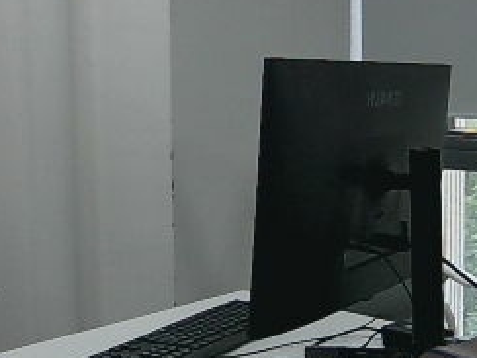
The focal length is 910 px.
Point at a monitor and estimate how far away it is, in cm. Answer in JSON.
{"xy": [352, 130], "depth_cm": 113.5}
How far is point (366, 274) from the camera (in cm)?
120.1
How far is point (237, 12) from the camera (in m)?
2.523
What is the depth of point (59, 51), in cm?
252.8
